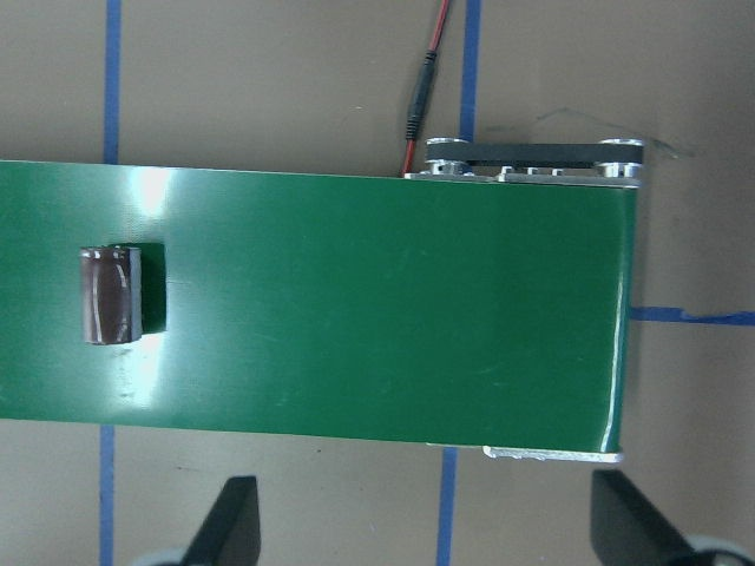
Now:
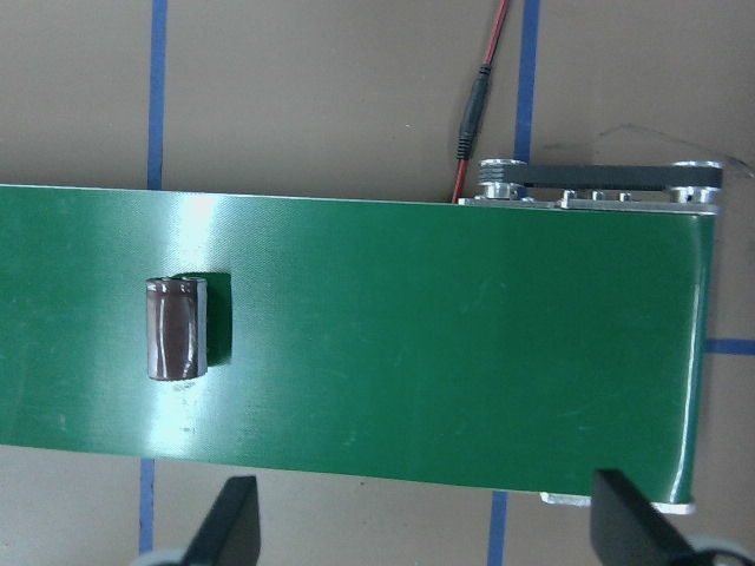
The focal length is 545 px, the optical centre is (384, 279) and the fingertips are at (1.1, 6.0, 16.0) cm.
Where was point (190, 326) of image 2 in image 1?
[124, 291]
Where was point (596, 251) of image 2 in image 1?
[529, 222]
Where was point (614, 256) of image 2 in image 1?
[545, 227]
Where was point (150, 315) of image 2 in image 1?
[84, 281]
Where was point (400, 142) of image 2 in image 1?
[351, 122]
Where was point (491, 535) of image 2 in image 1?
[442, 497]
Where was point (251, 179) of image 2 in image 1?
[203, 155]
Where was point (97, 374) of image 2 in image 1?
[33, 343]
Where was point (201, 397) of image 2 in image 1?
[137, 364]
